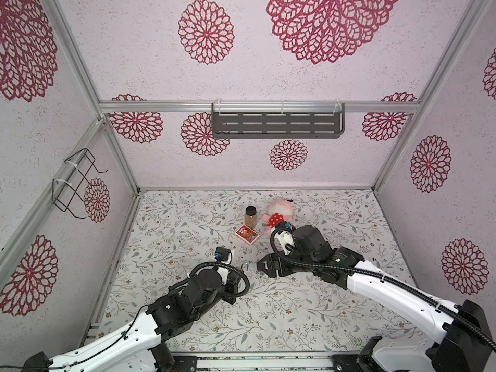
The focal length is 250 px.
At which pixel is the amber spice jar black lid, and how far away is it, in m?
(250, 214), 1.023 m
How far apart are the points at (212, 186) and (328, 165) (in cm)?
56.0
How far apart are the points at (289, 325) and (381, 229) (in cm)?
58.6
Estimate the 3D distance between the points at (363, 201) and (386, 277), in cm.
75.9
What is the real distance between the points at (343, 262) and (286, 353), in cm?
40.4
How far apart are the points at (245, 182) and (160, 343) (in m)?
0.858
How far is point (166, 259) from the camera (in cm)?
99.6
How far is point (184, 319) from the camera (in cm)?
54.1
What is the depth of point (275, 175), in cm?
124.0
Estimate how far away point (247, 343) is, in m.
0.803
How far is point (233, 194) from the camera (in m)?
1.223
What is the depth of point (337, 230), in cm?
108.6
